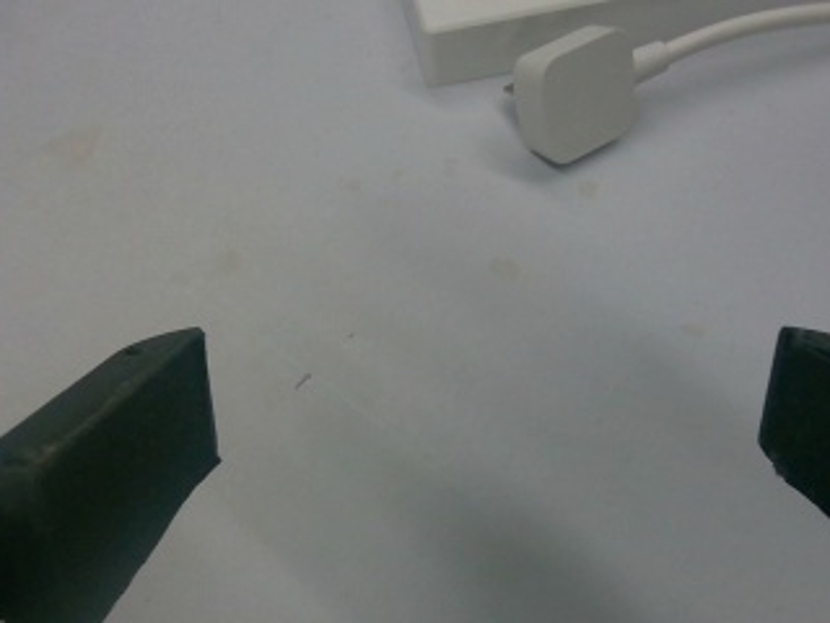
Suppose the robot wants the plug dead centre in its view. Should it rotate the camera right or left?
right
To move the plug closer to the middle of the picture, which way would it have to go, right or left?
left
